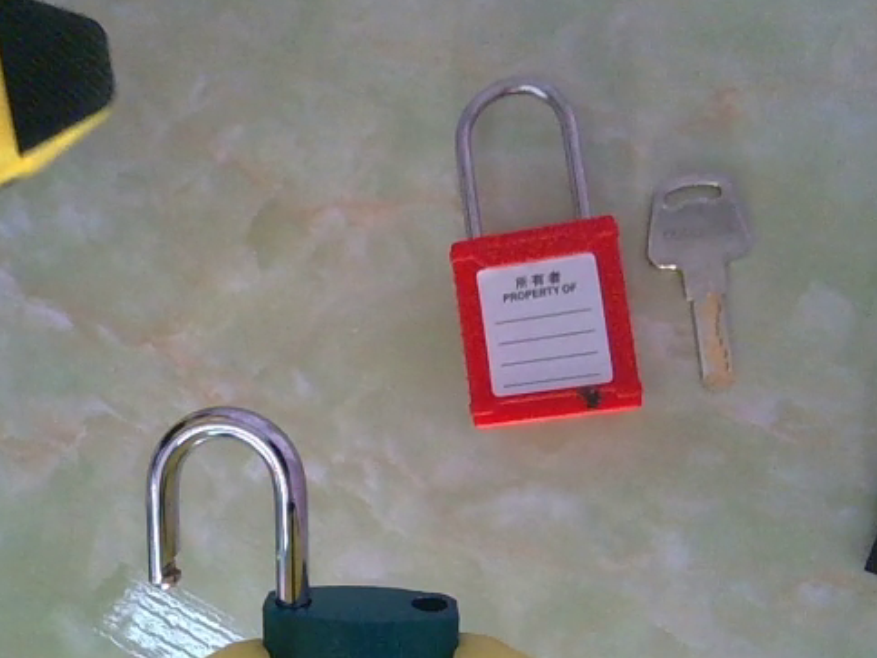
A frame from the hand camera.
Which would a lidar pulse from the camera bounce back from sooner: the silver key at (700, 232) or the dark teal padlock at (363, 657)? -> The dark teal padlock.
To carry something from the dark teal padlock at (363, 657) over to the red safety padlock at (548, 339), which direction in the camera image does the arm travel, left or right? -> Right.
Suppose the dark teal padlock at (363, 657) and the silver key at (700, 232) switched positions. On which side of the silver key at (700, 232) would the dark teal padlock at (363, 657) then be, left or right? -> Right.
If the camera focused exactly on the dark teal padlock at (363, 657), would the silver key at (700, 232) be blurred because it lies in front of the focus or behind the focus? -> Behind the focus.
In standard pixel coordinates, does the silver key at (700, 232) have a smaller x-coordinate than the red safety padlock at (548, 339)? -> No.
